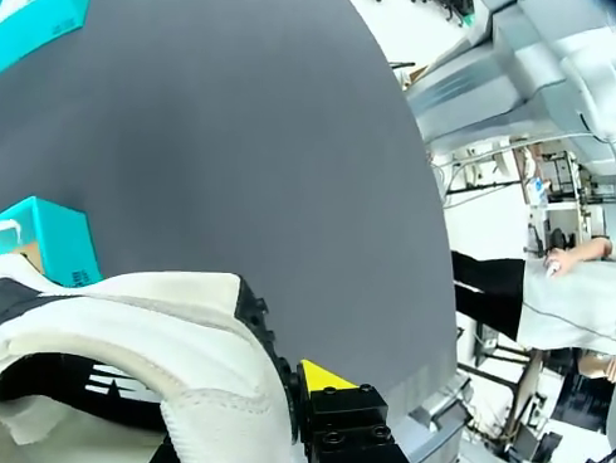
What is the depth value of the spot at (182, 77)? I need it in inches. 13.7 inches
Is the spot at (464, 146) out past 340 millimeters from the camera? Yes
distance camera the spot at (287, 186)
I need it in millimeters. 405 millimeters
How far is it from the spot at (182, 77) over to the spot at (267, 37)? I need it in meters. 0.191 meters
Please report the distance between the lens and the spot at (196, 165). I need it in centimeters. 35.1 centimeters
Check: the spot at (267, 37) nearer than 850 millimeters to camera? Yes
